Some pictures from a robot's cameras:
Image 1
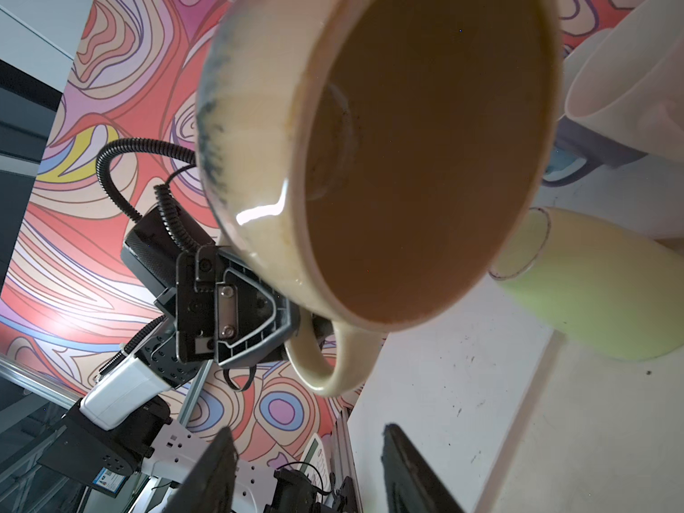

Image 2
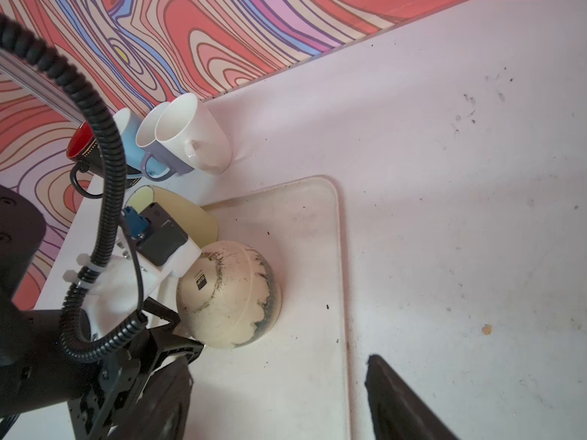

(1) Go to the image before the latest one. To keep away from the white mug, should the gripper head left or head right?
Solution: Left.
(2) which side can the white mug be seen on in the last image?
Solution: Left.
